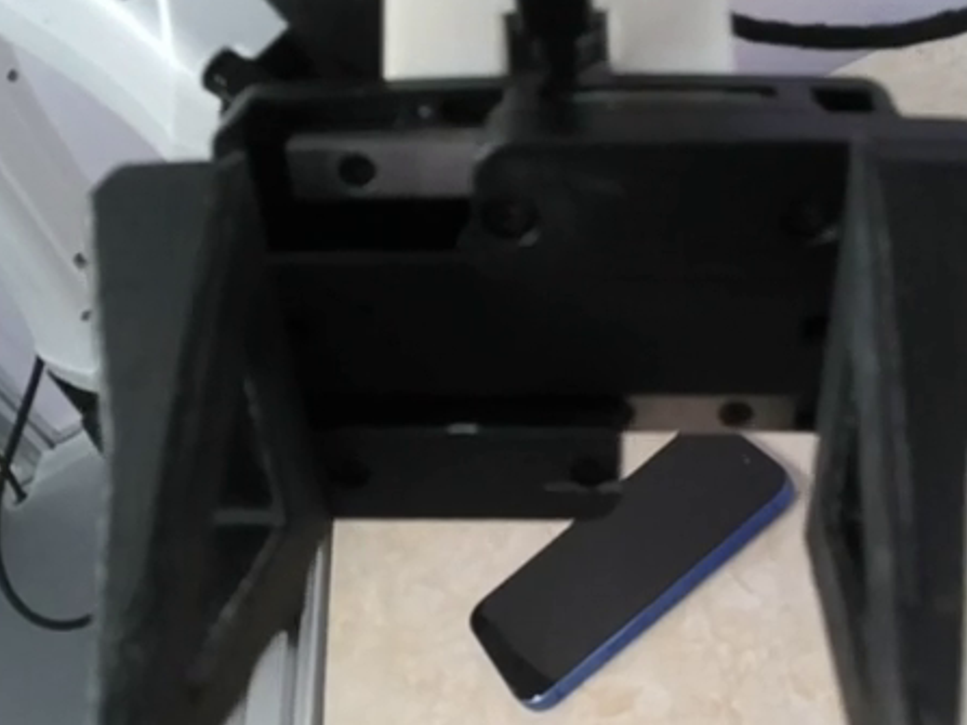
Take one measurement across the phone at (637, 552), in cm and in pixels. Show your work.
Actual span ≈ 14.5 cm
Edges: (499, 669), (759, 451)
Span in the image = sqrt((759 - 499)^2 + (669 - 451)^2) = 339 px
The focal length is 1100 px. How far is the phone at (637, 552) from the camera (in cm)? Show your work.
Distance = focal length * actual span / span in the image = 1100 * 14.5 / 339 = 47.1 cm
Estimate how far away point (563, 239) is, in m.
0.145
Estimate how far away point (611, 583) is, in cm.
46.1
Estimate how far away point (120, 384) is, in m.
0.119
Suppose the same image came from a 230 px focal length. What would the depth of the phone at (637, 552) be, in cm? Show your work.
Distance = focal length * actual span / span in the image = 230 * 14.5 / 339 = 9.8 cm
